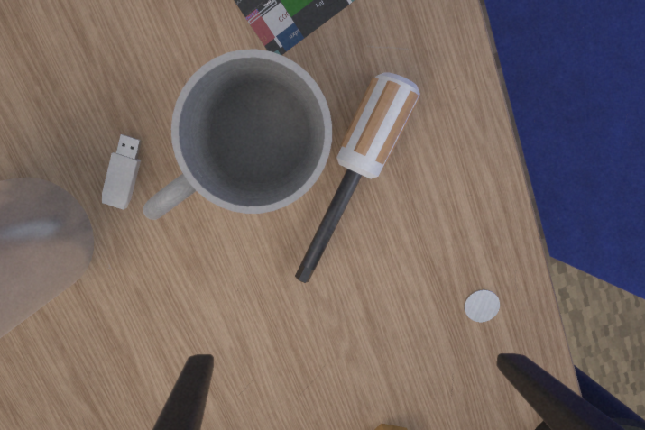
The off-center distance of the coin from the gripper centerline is 0.115 meters to the right.
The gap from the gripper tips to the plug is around 0.184 meters.
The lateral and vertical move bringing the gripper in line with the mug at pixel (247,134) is 0.038 meters to the left and 0.062 meters up.
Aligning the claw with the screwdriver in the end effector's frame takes 0.027 meters to the right and 0.054 meters up.
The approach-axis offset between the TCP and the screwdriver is 0.115 meters.
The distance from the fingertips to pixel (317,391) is 0.183 meters.
